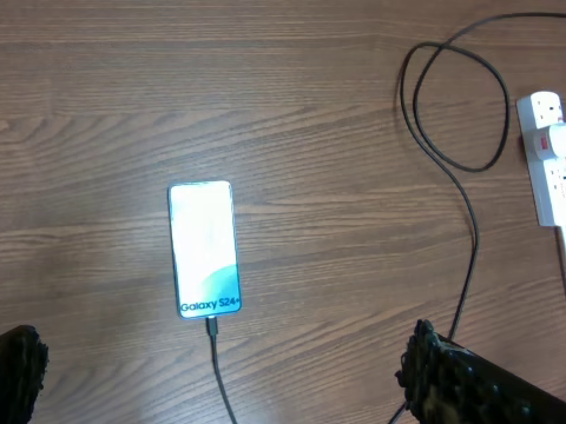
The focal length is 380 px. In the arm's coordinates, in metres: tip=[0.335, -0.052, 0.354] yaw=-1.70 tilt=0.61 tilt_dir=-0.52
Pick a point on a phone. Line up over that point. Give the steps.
Phone: pixel (201, 205)
Spot straight below the gripper: (147, 271)
Offset right in the image ≈ 0.058 m
Offset up in the image ≈ 0.078 m
Image right, in the arm's axes = (cos(yaw), sin(yaw)) = (cos(-1.70), sin(-1.70)) = (-0.129, -0.992)
Image up, in the arm's axes = (-sin(yaw), cos(yaw)) = (0.992, -0.129)
Move = offset right × image right + offset up × image up = 0.058 × (-0.129, -0.992) + 0.078 × (0.992, -0.129) = (0.070, -0.068) m
Goal = tip + move = (0.335, -0.052) + (0.070, -0.068) = (0.405, -0.120) m
Length of the move = √(0.070² + (-0.068)²) = 0.098 m
Lined up before moving (within 0.02 m)? 0.098 ≥ 0.02, so no
